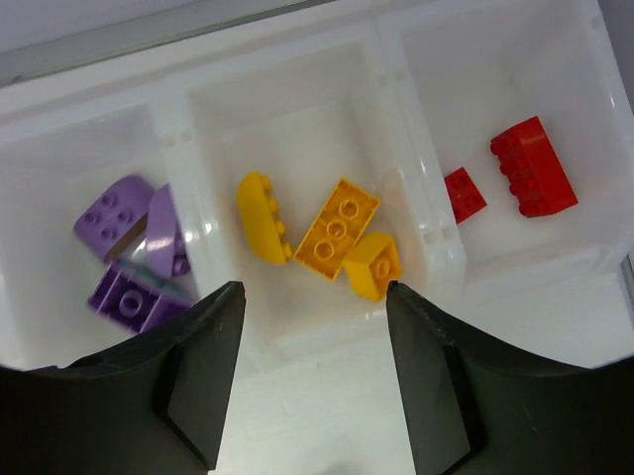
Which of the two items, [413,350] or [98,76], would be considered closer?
[413,350]

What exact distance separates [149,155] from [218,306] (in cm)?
19.6

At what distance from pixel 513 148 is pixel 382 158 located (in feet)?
0.32

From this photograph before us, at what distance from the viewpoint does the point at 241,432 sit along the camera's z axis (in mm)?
277

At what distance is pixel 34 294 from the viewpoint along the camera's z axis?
220 mm

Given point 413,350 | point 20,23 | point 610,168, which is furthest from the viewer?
point 20,23

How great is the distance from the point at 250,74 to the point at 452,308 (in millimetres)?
179

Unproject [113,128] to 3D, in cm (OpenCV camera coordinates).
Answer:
(-11.4, -6.1, 22.0)

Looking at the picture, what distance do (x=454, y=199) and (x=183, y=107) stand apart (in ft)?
0.59

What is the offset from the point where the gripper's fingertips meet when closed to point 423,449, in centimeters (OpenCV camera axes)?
(2.8, 3.4, -5.1)

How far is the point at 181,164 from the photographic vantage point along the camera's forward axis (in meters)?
0.21

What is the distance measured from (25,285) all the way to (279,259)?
144 millimetres

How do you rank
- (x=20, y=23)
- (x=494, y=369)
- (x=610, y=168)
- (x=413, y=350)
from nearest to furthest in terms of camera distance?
(x=494, y=369) < (x=413, y=350) < (x=610, y=168) < (x=20, y=23)

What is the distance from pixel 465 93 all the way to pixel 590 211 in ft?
0.38

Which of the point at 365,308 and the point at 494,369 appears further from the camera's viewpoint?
the point at 365,308

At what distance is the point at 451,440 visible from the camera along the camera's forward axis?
3.02 inches

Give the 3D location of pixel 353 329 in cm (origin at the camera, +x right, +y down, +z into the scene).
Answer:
(2.4, 5.7, 23.8)

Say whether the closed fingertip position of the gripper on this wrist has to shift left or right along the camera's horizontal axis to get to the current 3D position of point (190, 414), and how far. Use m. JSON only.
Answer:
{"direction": "left", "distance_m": 0.029}

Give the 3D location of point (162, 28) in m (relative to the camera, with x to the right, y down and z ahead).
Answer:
(-0.114, -0.158, 0.293)

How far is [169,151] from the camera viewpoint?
20.7 cm

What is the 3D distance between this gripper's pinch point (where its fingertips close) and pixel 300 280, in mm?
130

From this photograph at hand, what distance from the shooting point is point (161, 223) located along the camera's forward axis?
250 millimetres

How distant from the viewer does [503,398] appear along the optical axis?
55mm

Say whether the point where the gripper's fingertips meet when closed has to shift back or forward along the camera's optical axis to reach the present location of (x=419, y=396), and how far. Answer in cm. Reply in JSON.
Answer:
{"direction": "back", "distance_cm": 4.9}

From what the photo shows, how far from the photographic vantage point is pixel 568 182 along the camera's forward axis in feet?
0.82

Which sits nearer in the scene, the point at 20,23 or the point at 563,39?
the point at 563,39

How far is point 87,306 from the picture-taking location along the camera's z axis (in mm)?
264
